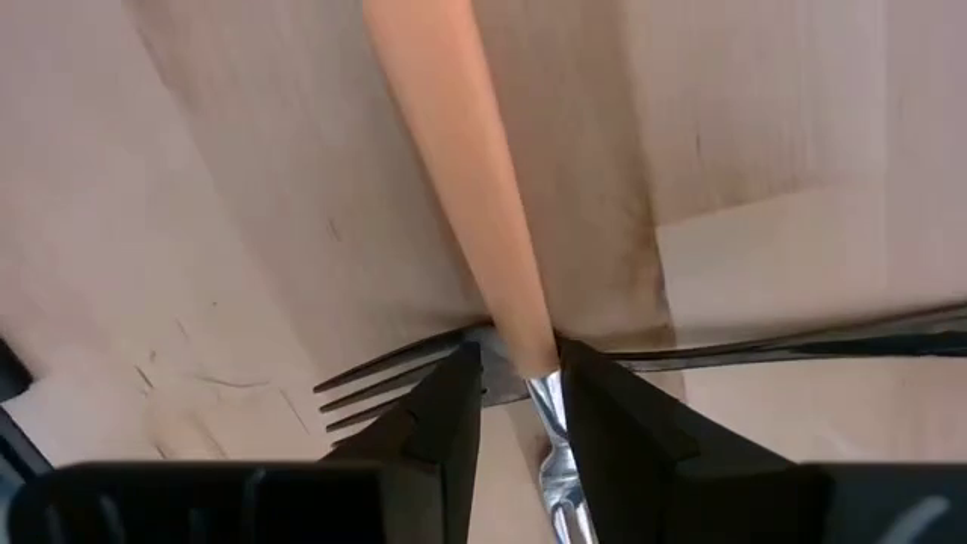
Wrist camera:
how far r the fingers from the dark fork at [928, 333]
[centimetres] 8.3
